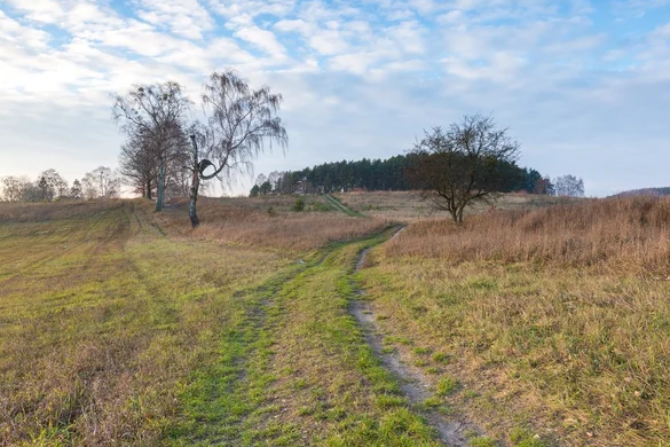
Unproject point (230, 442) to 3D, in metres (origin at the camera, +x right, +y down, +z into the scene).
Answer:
(-1.06, 2.23, 3.96)

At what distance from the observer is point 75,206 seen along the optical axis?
48.1m

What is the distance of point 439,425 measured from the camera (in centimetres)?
398

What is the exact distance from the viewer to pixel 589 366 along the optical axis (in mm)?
4348

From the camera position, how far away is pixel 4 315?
9.73m

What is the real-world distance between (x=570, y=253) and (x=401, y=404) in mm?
7081

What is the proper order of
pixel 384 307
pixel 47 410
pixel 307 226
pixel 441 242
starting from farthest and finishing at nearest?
pixel 307 226, pixel 441 242, pixel 384 307, pixel 47 410

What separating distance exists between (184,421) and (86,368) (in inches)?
106

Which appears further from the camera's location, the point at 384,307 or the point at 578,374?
the point at 384,307

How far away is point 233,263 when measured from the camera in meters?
15.8

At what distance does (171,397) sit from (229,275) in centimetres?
854

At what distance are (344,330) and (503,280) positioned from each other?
12.6 ft

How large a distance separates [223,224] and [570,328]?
1098 inches

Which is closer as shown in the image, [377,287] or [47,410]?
[47,410]

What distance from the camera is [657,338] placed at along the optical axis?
450 cm

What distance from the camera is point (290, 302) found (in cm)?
987

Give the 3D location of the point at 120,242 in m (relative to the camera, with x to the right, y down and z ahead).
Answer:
(-15.33, 1.36, 27.93)

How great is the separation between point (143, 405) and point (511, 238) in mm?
10733

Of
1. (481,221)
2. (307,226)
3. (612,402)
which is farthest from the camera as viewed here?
(307,226)

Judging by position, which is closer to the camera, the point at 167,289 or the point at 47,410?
the point at 47,410

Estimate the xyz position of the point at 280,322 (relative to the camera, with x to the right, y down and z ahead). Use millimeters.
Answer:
(-1153, 2079, 8186)

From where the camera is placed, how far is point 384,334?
6962mm

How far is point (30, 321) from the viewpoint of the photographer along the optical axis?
354 inches
